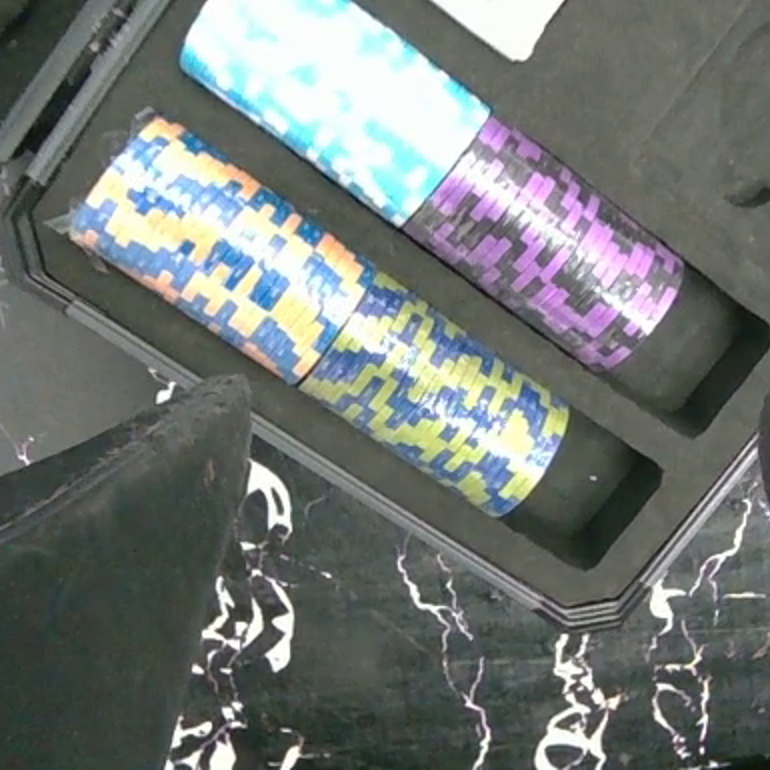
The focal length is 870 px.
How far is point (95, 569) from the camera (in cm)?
9.4
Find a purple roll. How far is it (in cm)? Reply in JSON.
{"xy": [545, 239], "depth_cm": 21.8}
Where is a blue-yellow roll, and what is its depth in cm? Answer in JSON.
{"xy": [439, 395], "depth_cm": 22.4}
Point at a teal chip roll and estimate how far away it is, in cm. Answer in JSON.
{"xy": [327, 79], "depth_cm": 20.9}
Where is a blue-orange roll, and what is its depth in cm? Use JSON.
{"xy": [217, 243], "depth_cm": 20.9}
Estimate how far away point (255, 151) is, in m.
0.221
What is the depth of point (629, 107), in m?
0.230
